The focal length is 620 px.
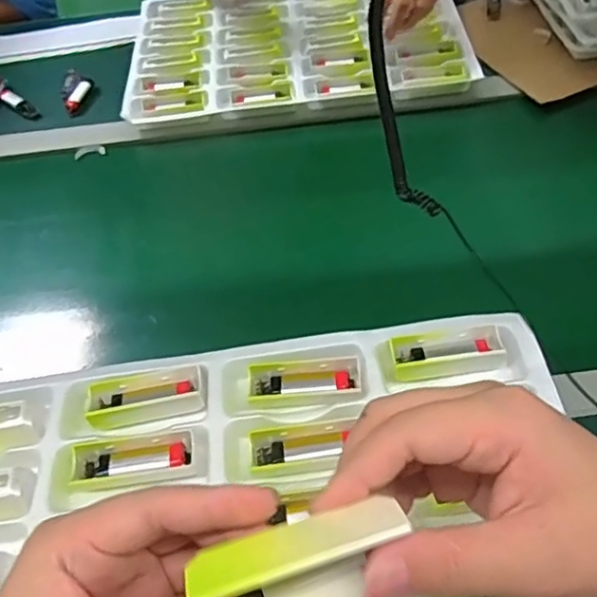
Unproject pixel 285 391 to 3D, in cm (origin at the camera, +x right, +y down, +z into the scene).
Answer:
(-0.9, 6.5, 43.6)

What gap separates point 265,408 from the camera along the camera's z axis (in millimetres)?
429

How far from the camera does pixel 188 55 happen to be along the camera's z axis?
2.881 feet

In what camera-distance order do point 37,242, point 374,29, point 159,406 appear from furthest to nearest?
point 37,242
point 159,406
point 374,29

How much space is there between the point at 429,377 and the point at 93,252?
49.1 cm

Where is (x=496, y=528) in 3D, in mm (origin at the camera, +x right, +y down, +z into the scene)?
(69, 80, 213)

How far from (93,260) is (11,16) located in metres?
0.599

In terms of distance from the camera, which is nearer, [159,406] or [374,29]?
[374,29]

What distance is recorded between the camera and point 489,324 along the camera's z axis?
0.448 m

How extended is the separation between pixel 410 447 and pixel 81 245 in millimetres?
629

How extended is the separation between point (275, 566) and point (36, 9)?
1.167 metres

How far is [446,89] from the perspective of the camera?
78.8 centimetres

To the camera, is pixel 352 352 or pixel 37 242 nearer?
pixel 352 352

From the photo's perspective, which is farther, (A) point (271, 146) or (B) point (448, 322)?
(A) point (271, 146)

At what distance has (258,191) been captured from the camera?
0.831 meters

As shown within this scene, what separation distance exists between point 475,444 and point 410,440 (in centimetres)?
2.4

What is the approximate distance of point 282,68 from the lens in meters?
0.845

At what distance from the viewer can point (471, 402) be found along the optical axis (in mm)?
230

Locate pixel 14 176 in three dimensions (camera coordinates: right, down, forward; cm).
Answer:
(-35.2, -15.3, 79.2)

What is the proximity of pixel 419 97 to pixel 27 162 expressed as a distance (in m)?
0.507

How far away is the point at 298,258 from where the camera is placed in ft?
2.806

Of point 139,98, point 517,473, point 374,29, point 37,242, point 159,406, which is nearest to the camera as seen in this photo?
point 517,473

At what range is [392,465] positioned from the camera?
229 mm
